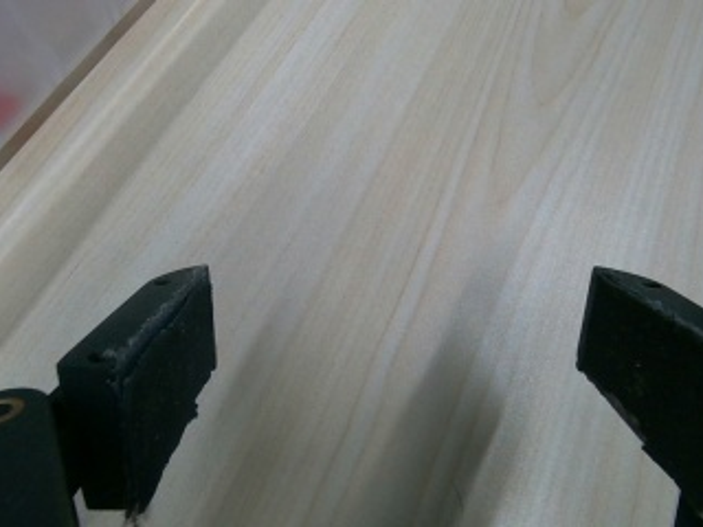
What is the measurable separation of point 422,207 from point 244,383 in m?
0.069

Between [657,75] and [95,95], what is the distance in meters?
0.185

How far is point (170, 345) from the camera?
73mm

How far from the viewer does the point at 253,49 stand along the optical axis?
15.0 cm

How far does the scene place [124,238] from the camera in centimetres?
12.8

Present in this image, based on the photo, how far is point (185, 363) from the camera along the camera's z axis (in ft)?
0.258

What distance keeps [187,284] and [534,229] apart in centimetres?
10.2

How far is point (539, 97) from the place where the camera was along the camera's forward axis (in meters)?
0.156

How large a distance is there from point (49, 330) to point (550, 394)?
13.0 cm

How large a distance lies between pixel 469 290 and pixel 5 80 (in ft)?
0.422

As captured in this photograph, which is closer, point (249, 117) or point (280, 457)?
point (280, 457)

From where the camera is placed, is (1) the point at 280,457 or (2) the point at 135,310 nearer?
(2) the point at 135,310

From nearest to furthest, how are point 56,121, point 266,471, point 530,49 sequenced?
1. point 266,471
2. point 56,121
3. point 530,49

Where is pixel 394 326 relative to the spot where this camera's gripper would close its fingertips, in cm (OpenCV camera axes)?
(0.1, 0.9, 1.5)

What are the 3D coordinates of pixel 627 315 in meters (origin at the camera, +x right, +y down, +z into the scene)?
(0.047, 0.009, 0.081)

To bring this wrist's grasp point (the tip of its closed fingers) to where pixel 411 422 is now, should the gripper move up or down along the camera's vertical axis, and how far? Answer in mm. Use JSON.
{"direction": "down", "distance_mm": 33}

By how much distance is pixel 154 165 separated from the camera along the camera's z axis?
135 mm

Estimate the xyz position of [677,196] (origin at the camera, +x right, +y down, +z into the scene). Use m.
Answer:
(0.104, -0.021, 0.150)

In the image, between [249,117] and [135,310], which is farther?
[249,117]

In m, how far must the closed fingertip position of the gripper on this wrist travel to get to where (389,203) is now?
0.036

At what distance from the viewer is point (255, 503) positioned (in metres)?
0.112

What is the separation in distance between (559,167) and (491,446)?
0.087 meters

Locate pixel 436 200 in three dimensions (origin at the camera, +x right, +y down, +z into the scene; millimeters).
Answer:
(25, -18, 141)

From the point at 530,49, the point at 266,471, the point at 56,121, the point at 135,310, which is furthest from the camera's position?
the point at 530,49

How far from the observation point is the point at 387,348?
0.126 m

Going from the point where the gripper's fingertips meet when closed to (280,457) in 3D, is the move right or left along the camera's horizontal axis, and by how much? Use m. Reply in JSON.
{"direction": "left", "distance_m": 0.028}

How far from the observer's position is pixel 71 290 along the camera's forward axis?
0.122m
